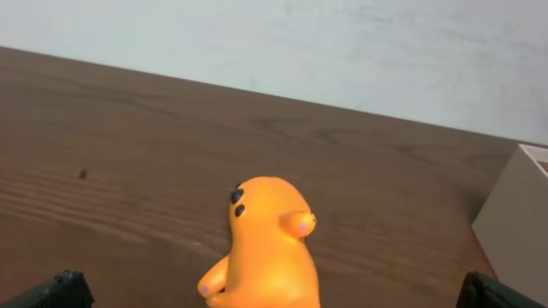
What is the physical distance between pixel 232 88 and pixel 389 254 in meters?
0.369

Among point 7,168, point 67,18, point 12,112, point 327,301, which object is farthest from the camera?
point 67,18

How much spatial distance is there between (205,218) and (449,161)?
0.349m

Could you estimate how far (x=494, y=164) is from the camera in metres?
0.539

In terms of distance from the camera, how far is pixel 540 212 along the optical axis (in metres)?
0.307

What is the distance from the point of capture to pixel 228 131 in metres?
0.498

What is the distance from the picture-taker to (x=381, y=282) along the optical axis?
32.4cm

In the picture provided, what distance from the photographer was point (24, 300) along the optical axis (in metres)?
0.074

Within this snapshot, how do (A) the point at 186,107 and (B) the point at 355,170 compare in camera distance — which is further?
(A) the point at 186,107

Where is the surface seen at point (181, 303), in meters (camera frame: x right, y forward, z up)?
(-0.066, 0.275, -0.107)

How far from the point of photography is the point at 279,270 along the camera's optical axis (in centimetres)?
23.3

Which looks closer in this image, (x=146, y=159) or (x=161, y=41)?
(x=146, y=159)

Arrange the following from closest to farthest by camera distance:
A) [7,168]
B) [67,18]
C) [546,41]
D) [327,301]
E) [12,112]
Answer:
[327,301], [7,168], [12,112], [546,41], [67,18]

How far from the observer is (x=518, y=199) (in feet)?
1.109

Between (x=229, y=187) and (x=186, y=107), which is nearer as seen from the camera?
(x=229, y=187)

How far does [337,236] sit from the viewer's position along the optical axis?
363 millimetres

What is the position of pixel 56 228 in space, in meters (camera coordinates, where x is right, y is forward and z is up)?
(-0.178, 0.314, -0.061)

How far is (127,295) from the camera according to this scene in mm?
273

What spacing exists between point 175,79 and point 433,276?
17.95 inches

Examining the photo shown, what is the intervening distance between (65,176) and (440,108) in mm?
525

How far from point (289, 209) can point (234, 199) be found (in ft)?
0.159

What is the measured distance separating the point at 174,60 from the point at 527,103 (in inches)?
21.36

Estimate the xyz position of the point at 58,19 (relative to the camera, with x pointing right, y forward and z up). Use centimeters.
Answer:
(-33.1, 58.6, 20.6)
